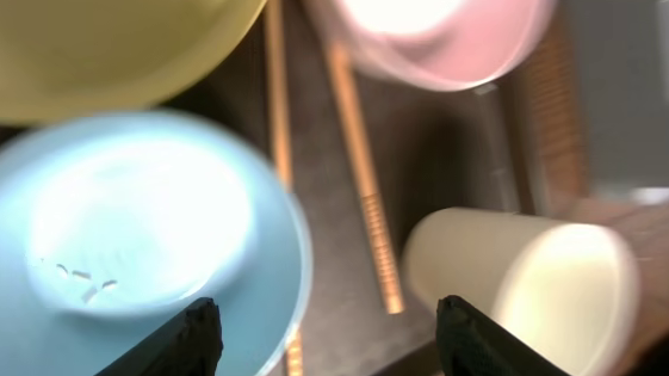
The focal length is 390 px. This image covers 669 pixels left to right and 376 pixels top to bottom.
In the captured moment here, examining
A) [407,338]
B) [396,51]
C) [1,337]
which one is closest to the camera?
[1,337]

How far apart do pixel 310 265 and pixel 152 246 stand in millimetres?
79

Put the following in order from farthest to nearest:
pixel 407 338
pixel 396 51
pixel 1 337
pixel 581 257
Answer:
pixel 407 338
pixel 396 51
pixel 581 257
pixel 1 337

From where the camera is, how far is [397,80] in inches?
8.25

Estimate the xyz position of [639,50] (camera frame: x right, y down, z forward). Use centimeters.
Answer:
(17.2, -7.7, 21.8)

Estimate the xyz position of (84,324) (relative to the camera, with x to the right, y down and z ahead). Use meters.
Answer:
(-0.106, 0.058, 0.162)

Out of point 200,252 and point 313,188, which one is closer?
point 200,252

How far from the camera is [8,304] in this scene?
0.457ft

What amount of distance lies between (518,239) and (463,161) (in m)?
0.082

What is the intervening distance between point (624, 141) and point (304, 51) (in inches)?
8.22

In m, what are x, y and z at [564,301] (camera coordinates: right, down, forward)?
(0.105, 0.052, 0.179)

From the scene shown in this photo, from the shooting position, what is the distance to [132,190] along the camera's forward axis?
162 millimetres

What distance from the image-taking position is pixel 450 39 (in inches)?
7.91

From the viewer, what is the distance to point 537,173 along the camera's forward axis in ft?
0.822

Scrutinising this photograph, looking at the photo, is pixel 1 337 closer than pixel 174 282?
Yes

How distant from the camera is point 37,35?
14.7 cm

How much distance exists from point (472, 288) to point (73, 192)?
17.1cm

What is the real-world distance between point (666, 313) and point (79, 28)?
18.56 inches

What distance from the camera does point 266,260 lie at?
0.180 metres

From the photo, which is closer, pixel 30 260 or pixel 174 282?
pixel 30 260

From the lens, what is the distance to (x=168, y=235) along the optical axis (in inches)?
6.72

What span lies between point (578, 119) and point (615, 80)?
0.116ft

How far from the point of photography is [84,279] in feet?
0.530
